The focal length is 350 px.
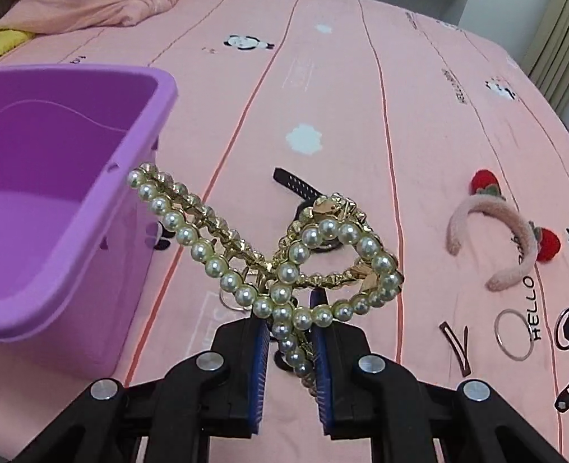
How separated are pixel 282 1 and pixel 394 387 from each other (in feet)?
4.227

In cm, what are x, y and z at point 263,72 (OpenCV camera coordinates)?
(-4.5, -32.7, 65.8)

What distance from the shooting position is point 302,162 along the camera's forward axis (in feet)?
1.623

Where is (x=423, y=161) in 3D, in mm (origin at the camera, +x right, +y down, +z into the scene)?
(237, -117, 544)

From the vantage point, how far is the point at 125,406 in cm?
6.6

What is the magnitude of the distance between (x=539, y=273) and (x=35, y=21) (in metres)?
1.333

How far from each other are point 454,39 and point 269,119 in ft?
3.423

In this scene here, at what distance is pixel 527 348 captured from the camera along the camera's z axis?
345 millimetres

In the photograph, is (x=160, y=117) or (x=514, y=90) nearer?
(x=160, y=117)

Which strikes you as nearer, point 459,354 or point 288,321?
point 288,321

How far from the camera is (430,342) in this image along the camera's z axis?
1.122 ft

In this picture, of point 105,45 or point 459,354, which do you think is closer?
point 459,354

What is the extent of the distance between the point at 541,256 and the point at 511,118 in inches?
19.44

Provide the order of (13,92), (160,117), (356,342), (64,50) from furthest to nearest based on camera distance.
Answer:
(64,50) → (13,92) → (160,117) → (356,342)

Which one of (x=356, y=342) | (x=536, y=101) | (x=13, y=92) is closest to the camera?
(x=356, y=342)

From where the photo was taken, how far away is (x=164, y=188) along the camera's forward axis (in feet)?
0.331

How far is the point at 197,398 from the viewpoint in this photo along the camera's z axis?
0.068 m

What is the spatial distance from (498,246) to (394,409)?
477mm

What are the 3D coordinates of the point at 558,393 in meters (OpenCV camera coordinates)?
(0.350, 0.218, 0.301)

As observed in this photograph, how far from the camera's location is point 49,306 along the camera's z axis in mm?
128

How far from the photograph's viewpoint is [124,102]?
0.284 meters

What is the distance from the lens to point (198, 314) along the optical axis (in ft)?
1.078

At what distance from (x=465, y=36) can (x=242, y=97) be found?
1.182 meters
